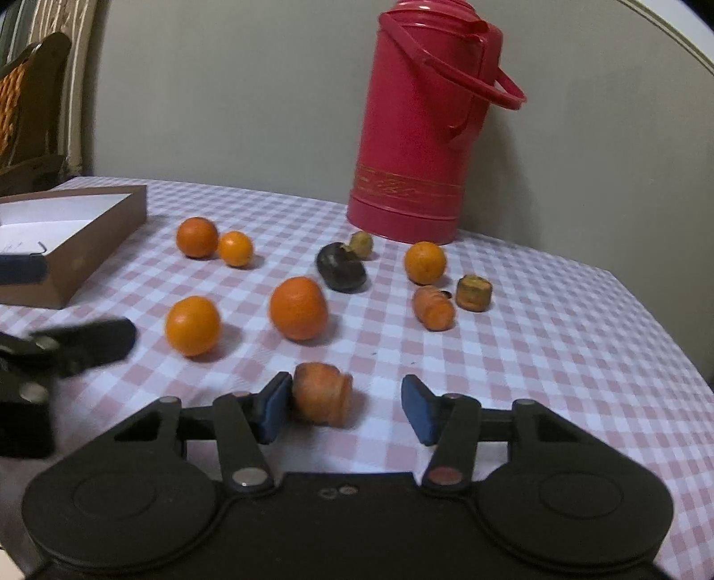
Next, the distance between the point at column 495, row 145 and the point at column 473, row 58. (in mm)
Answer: approximately 185 mm
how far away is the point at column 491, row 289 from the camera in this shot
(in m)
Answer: approximately 0.269 m
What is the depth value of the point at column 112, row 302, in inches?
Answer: approximately 8.1 in
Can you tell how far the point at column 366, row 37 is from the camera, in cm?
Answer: approximately 40.1 cm
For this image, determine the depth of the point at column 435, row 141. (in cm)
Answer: approximately 33.4 cm
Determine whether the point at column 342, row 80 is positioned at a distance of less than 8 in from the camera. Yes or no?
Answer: no
